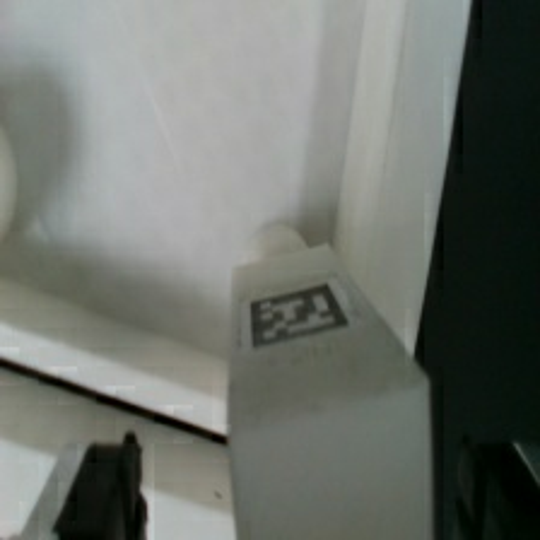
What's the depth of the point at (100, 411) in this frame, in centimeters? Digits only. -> 12.2
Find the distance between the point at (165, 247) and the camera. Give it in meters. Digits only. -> 0.138
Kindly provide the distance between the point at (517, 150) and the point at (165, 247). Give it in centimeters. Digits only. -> 13.9
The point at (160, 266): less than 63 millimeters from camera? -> nope
